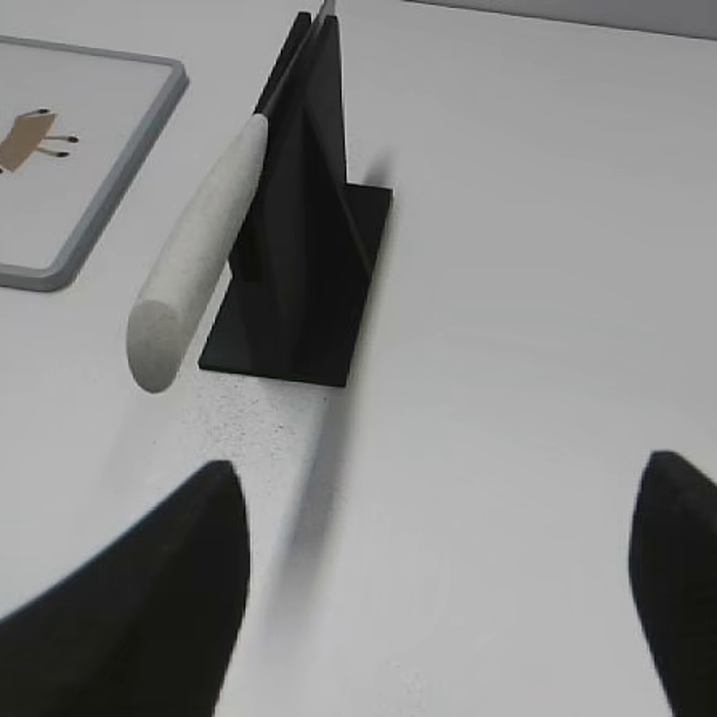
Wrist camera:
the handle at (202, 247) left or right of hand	left
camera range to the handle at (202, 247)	277 millimetres
